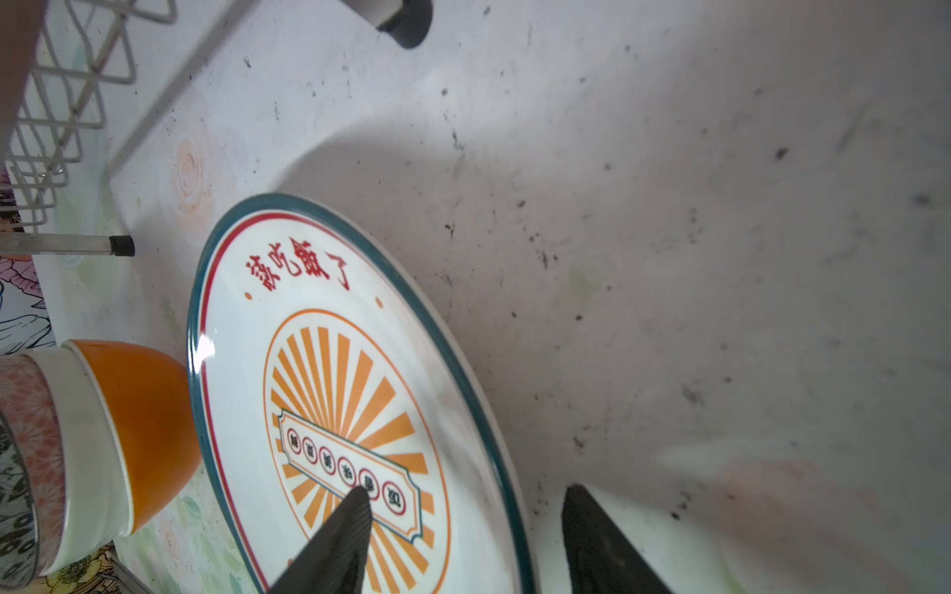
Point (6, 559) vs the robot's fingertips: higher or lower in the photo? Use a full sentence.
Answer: Point (6, 559) is lower in the photo.
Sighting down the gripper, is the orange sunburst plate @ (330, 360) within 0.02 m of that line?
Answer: no
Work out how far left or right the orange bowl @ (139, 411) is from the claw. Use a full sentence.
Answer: Measured left/right from the fingertips, the orange bowl @ (139, 411) sits 0.18 m to the left.
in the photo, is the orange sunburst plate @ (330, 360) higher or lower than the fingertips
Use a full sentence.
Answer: The orange sunburst plate @ (330, 360) is higher in the photo.
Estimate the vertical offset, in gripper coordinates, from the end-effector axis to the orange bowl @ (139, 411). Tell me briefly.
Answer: You'd move 0.04 m down.
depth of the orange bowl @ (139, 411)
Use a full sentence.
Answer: The z-distance from the camera to the orange bowl @ (139, 411) is 0.18 m.
